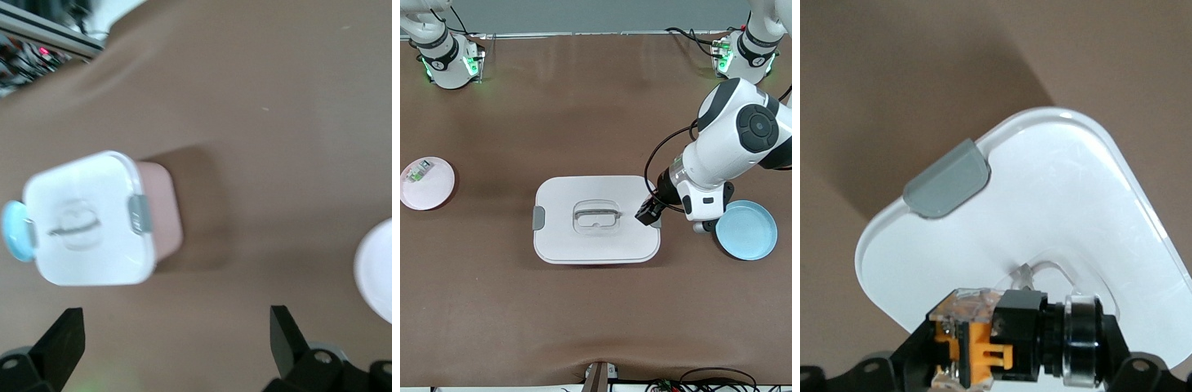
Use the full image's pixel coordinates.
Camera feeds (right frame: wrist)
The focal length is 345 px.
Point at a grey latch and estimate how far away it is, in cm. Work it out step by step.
Pixel: (946, 178)
Edge pixels: (911, 211), (983, 157)
Apparent size = √((983 - 911)² + (211 - 157)²) = 90 px
True size ≈ 6.6 cm
Distance from the camera = focal length × true size / apparent size = 345 × 6.6 / 90 = 25.3 cm
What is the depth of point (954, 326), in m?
0.130
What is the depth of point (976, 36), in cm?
35.2
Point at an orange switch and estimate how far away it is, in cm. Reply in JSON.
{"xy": [1008, 339], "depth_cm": 12.6}
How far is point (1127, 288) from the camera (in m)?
0.324
